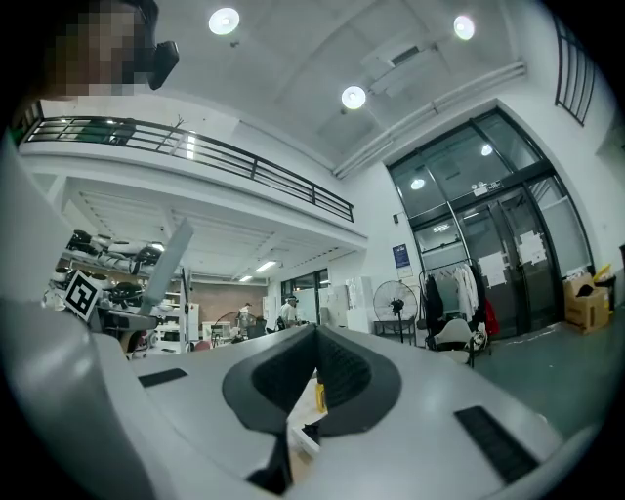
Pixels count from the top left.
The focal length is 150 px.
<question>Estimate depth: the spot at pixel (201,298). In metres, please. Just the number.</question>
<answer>5.16</answer>
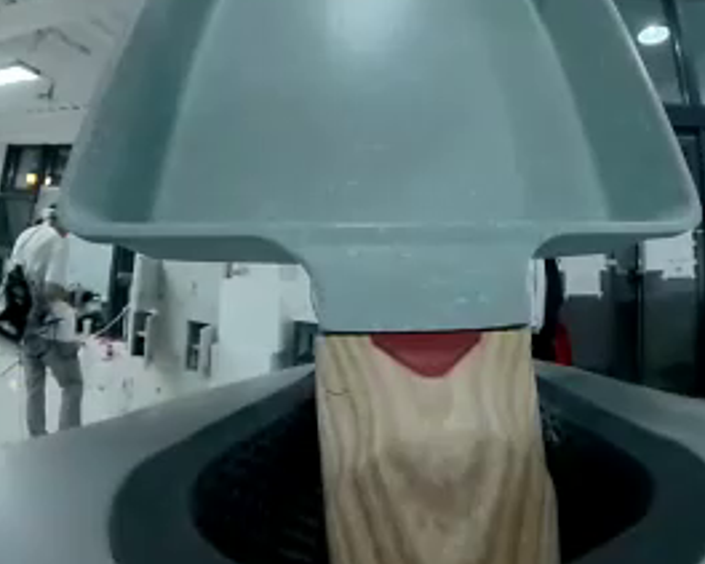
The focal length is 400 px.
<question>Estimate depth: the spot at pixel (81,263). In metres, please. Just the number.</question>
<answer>4.84</answer>
